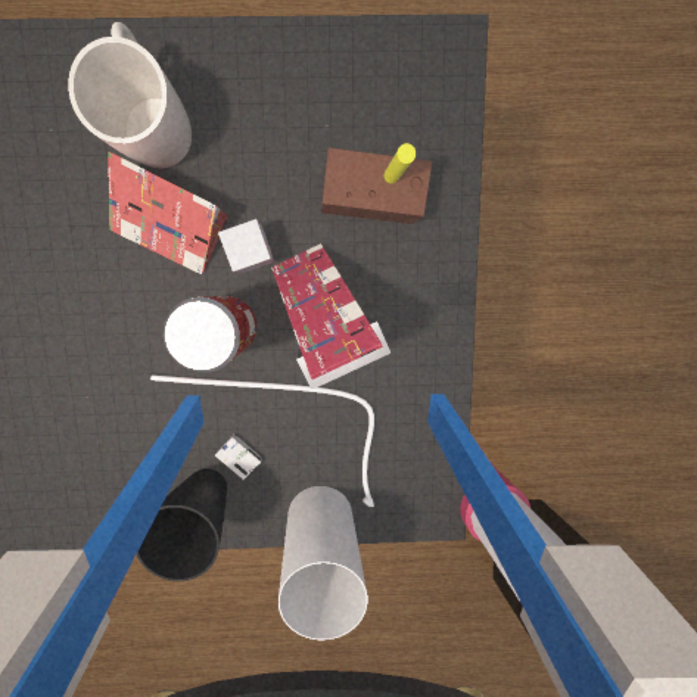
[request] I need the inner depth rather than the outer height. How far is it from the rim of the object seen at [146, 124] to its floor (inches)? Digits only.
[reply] 3.1
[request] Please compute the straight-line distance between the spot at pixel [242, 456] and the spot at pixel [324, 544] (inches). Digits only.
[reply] 6.0
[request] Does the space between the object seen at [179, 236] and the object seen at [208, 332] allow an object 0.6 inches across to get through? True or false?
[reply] True
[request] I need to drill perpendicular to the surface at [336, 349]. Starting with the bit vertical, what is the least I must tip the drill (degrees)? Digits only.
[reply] 52
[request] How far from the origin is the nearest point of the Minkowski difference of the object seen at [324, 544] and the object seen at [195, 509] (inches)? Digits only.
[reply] 2.8
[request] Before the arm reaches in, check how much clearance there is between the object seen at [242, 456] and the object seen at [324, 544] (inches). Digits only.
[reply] 2.9
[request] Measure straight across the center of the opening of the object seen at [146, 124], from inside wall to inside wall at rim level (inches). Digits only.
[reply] 3.2
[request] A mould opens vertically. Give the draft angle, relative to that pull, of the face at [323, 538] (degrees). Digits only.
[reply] 0
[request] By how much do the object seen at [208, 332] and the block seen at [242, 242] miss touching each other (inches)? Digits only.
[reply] 1.2
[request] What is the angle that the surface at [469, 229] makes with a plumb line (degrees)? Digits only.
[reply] 90
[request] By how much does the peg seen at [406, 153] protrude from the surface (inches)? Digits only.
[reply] 2.3
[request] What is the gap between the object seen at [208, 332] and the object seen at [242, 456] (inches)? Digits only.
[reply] 4.3
